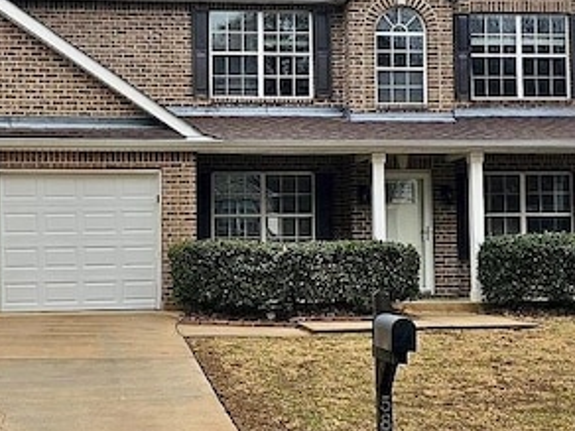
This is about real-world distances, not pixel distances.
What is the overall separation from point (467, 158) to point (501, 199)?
4.76ft

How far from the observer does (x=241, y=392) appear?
34.3 feet

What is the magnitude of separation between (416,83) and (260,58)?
2839 mm

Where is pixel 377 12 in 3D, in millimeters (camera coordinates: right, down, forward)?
(1581, -3613, 18480)

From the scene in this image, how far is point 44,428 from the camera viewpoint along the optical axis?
896 cm

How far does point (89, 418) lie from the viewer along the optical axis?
9.34 meters

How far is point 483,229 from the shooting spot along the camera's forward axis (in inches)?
713

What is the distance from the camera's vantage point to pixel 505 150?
17.6 m

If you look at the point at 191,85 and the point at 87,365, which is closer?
the point at 87,365

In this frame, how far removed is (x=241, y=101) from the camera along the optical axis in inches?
716

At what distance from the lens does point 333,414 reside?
9.65 meters

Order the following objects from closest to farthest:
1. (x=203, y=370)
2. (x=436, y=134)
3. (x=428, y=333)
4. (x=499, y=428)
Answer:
(x=499, y=428) < (x=203, y=370) < (x=428, y=333) < (x=436, y=134)

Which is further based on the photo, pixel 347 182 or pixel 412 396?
pixel 347 182

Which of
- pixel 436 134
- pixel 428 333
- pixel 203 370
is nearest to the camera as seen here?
pixel 203 370

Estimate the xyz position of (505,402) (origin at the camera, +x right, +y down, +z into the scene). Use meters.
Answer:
(2.15, 1.86, 10.38)

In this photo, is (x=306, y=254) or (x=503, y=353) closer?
(x=503, y=353)

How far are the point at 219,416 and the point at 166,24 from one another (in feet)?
33.3

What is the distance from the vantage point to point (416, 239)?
61.2ft

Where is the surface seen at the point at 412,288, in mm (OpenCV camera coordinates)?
(1902, 1116, 15886)

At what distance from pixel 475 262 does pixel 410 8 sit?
4.79 m

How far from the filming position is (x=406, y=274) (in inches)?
616

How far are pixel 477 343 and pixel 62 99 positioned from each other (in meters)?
7.41

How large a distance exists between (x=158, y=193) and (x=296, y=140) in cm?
241
